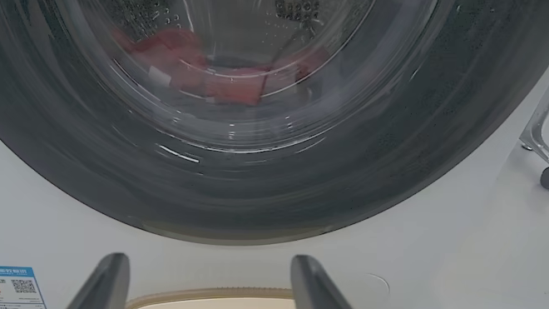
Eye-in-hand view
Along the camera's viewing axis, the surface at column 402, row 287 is 54 cm out.
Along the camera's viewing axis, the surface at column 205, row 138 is 40 cm out.
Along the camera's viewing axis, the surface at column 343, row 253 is 49 cm out.
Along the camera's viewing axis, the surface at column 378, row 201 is 39 cm out.
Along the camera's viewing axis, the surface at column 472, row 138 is 37 cm out.
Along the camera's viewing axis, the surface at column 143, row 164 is 36 cm out.
